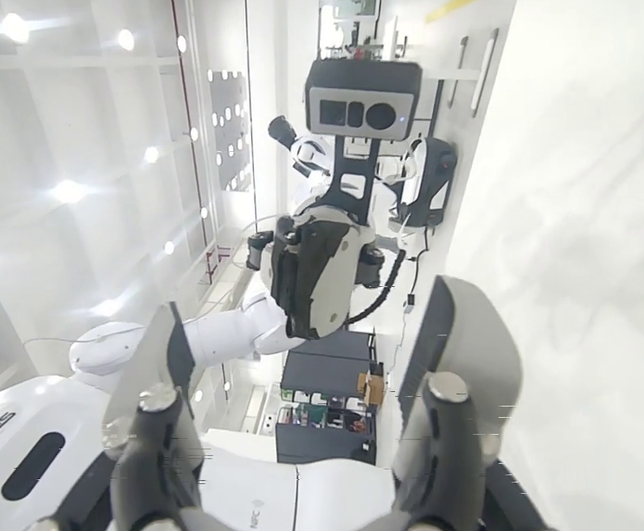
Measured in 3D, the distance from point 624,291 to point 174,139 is 6.74 metres.
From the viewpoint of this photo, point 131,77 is 5.12 metres away.
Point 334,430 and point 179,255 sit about 3.92 metres from each other.
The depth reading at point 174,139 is 6.07 metres.
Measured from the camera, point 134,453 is 0.07 metres away.
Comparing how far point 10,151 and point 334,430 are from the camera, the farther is point 334,430.
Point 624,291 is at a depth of 0.26 metres.
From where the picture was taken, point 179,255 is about 6.25 metres away.
